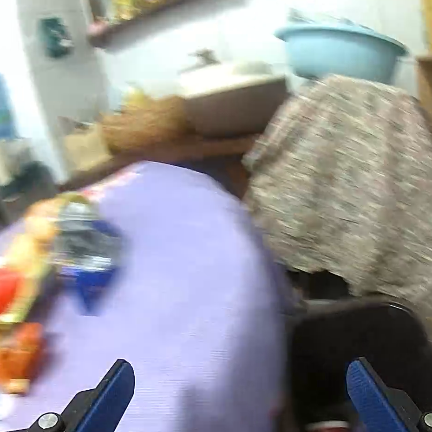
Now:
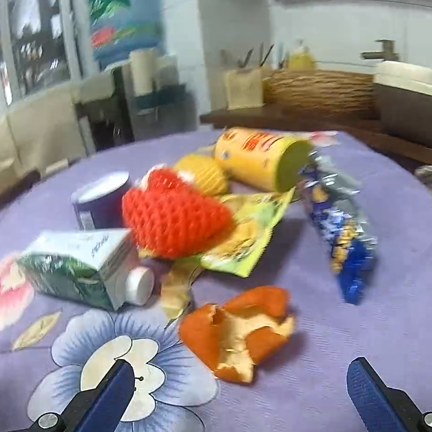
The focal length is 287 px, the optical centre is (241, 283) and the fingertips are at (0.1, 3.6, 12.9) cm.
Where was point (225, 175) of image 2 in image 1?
[37, 246]
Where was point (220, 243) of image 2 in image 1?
[10, 304]
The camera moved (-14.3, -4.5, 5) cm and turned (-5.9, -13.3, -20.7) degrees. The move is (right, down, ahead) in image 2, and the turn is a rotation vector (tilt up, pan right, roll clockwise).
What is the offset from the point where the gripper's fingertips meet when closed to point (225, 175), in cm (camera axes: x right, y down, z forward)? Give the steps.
Match in image 1: (37, 246)
Lens distortion: too large to triangulate
Depth ≈ 32.6 cm
Right of the camera ≈ -1.9 cm
Down from the camera ≈ -13.0 cm
Offset = (right, down, depth) − fingertips = (-1.9, -13.0, 32.6) − (0.1, 3.6, 12.9) = (-2.0, -16.6, 19.7) cm
Would closing now pinch that exact spot? no
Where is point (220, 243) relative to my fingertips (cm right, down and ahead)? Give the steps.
Match in image 1: (10, 304)
Lens distortion: too large to triangulate
Depth ≈ 20.4 cm
Right of the camera = (x − centre x) × depth ÷ focal length = (220 − 241) × 20.4 ÷ 287 = -1.5 cm
Down from the camera = (y − centre y) × depth ÷ focal length = (243 − 283) × 20.4 ÷ 287 = -2.8 cm
Offset = (right, down, depth) − fingertips = (-1.5, -2.8, 20.4) − (0.1, 3.6, 12.9) = (-1.6, -6.4, 7.5) cm
Would closing now pinch that exact spot? no
